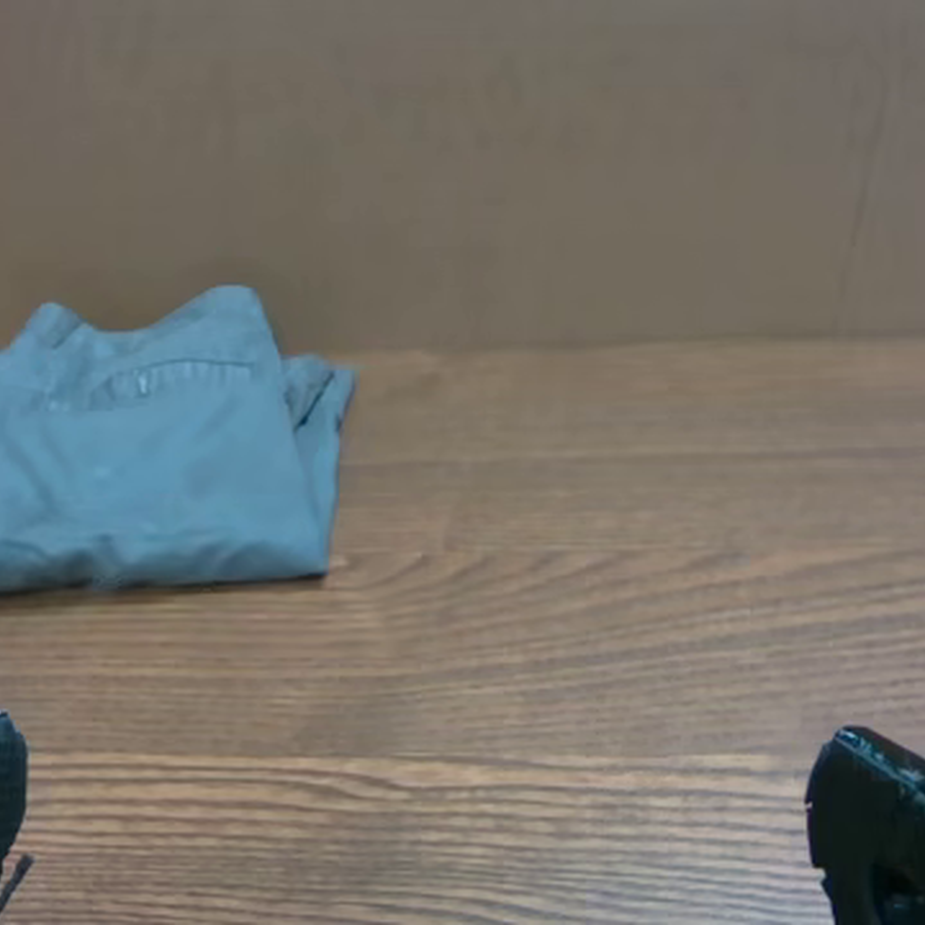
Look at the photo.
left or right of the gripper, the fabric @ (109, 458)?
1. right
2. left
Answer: 2.
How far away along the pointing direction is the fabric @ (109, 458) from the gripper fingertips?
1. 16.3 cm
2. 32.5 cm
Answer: 2.
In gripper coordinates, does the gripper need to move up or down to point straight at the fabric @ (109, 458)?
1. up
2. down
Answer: 2.
